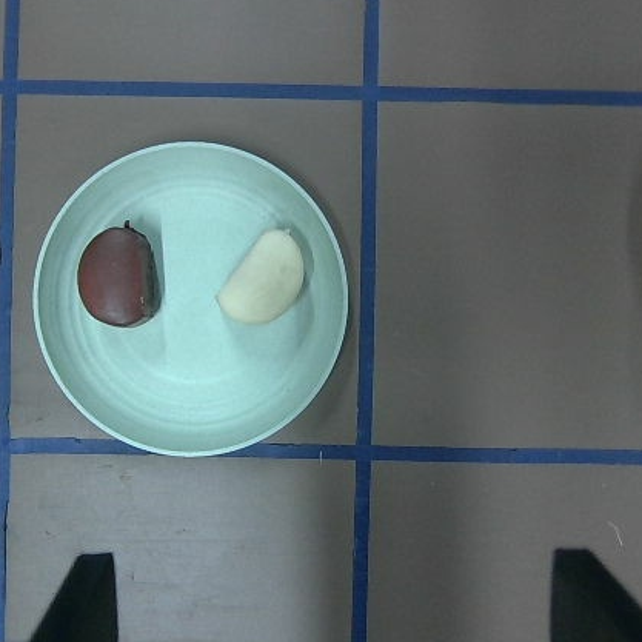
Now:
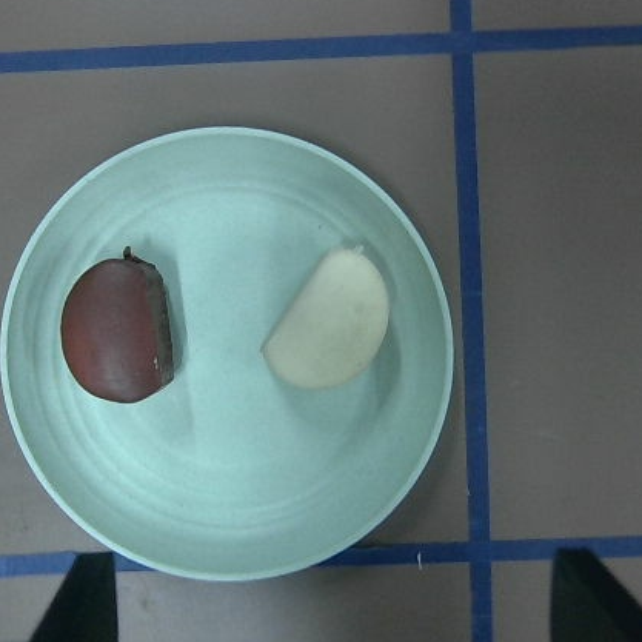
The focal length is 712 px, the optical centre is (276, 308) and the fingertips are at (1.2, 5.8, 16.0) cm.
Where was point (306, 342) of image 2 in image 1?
[245, 290]
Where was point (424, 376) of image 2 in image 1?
[328, 323]
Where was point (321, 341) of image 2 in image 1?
[255, 290]
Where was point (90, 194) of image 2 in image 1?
[102, 184]
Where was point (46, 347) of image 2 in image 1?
[66, 288]
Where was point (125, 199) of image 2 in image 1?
[127, 188]
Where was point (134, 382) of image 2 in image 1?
[126, 311]
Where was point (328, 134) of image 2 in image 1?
[273, 152]
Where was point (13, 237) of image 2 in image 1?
[46, 211]
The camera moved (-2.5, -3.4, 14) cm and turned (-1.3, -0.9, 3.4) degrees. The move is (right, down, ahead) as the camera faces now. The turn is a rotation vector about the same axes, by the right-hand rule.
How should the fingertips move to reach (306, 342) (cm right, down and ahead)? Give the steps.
In image 1: (245, 290)
Lens distortion: small
Without the rotation = (245, 290) rotated by (1.3, 0.9, -3.4) degrees = (255, 275)
Parallax in y = 275 - 342 = -67 px
Pixels from centre = 275 - 308 = -33 px
Depth = (focal length * move down - pixels from centre * move ahead) / parallax = (712 * (-3.4) - (-33) * 14) / (-67) = (-2420.8 - (-462)) / (-67) = -1958.8 / (-67) = 29.2 cm
Right of the camera = (x - centre x) * depth / focal length = (306 - 276) * 29.2 / 712 = 1.2 cm
Down from the camera = (y - centre y) * depth / focal length = (342 - 308) * 29.2 / 712 = 1.4 cm
From the fingertips = (right, down, depth) - fingertips = (1.2, 1.4, 29.2) - (1.2, 5.8, 16.0) = (0.0, -4.4, 13.2) cm
Between the fingers? no
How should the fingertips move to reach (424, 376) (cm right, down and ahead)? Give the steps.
In image 1: (328, 323)
Lens distortion: small
Without the rotation = (328, 323) rotated by (1.3, 0.9, -3.4) degrees = (340, 303)
Parallax in x = 340 - 424 = -84 px
Pixels from centre = 340 - 276 = 64 px
Depth = (focal length * move right - pixels from centre * move ahead) / parallax = (712 * (-2.5) - 64 * 14) / (-84) = (-1780 - 896) / (-84) = -2676 / (-84) = 31.9 cm
Right of the camera = (x - centre x) * depth / focal length = (424 - 276) * 31.9 / 712 = 6.6 cm
Down from the camera = (y - centre y) * depth / focal length = (376 - 308) * 31.9 / 712 = 3.0 cm
From the fingertips = (right, down, depth) - fingertips = (6.6, 3.0, 31.9) - (1.2, 5.8, 16.0) = (5.4, -2.8, 15.9) cm
Between the fingers? no
